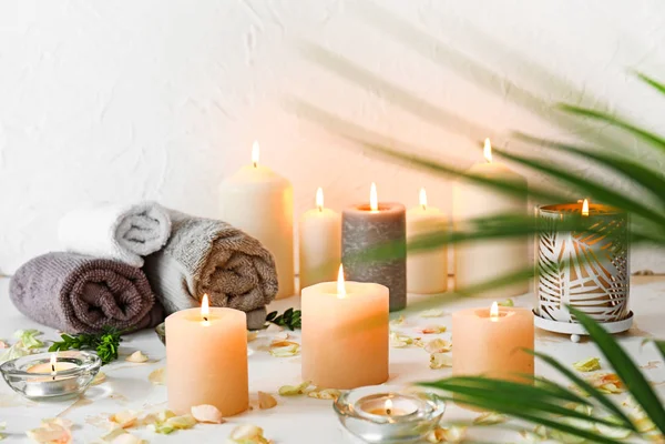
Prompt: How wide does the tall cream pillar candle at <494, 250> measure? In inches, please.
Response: Roughly 2.9 inches

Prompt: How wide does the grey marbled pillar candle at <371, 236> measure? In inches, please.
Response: Roughly 2.6 inches

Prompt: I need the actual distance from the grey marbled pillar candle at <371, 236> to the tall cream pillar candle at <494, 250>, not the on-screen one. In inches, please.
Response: Roughly 6.0 inches

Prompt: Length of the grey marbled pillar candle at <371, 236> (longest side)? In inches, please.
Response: Roughly 4.3 inches

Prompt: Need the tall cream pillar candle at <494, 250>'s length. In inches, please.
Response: Roughly 6.5 inches

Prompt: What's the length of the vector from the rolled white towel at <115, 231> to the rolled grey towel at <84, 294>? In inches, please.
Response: Roughly 2.6 inches

